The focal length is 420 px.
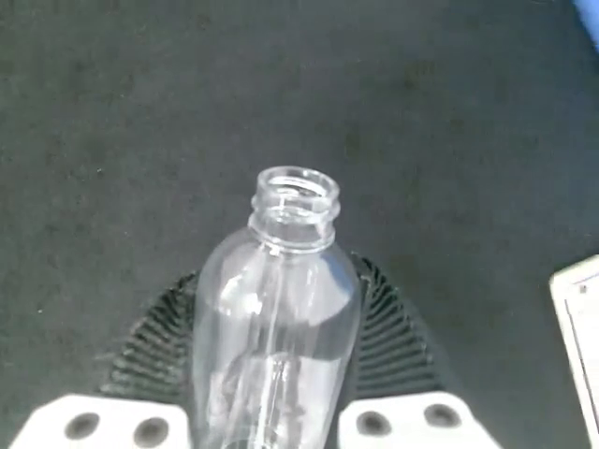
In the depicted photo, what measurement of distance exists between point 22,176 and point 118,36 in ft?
0.251

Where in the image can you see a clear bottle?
[280,309]

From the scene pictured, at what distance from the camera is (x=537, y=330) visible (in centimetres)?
22.4

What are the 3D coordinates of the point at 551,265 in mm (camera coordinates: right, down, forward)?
(132, 23, 219)

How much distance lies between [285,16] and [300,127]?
50 millimetres

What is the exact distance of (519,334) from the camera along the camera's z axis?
0.223m

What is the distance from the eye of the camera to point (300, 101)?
0.198 m

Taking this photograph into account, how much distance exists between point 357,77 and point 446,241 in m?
0.092

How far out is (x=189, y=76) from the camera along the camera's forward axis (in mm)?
193

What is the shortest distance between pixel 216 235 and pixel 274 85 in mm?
75

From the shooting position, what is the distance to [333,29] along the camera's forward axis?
195mm

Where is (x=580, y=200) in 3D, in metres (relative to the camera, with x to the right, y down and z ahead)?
(0.144, -0.010, 0.214)

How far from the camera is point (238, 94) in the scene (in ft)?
0.641

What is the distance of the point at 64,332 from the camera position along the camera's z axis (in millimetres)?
203

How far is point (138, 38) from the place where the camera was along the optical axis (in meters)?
0.190
